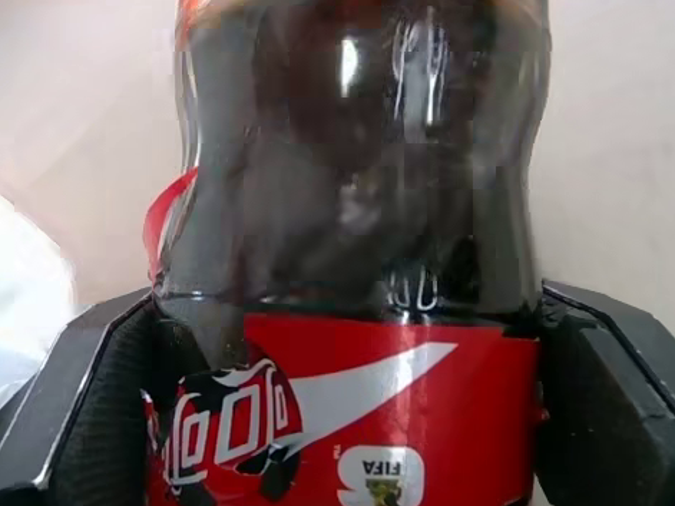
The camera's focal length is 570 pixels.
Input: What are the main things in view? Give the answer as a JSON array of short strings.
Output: ["bottle of dark liquid", "red label with white markings", "two dark gripper fingers", "pale surface"]
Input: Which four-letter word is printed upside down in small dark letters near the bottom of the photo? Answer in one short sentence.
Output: The upside-down word is FIFA.
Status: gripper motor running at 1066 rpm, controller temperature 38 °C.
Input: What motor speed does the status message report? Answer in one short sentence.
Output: The reported motor speed is 1066 rpm.
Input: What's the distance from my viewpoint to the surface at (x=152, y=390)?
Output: 3.1 inches.
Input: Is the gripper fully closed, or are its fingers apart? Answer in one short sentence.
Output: The gripper's fingers are apart, with an object between them.
